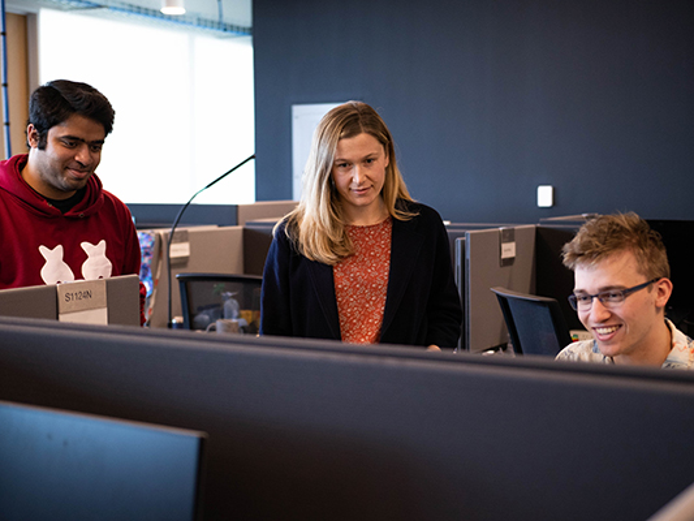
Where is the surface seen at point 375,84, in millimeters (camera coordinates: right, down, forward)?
(208, -1284, 5249)

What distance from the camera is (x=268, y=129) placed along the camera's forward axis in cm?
572

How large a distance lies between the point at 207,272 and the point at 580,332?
1526mm

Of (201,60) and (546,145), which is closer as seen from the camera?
(546,145)

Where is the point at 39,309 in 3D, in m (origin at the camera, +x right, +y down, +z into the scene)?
(-0.50, 0.08, 1.17)

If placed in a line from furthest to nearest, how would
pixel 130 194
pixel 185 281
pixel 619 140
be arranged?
pixel 130 194 > pixel 619 140 > pixel 185 281

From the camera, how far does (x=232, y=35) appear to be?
7935 millimetres

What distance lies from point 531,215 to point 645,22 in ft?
4.37

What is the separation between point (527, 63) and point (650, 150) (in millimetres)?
962

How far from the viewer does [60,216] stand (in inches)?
61.8

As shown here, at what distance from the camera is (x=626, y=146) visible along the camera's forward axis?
14.6ft

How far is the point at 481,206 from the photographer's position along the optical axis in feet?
16.2

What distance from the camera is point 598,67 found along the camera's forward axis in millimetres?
4519

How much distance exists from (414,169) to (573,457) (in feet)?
15.2

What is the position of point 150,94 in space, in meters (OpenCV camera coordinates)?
(-2.03, -1.71, 7.41)

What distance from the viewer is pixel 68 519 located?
648 mm

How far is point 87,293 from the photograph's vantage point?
1.26m

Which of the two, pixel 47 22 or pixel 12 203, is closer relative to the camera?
pixel 12 203

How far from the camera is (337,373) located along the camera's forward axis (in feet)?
2.19

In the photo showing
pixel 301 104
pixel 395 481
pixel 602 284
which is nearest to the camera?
pixel 395 481

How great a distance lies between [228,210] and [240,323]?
125 cm

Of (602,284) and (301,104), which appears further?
(301,104)

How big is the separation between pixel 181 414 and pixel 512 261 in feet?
8.07
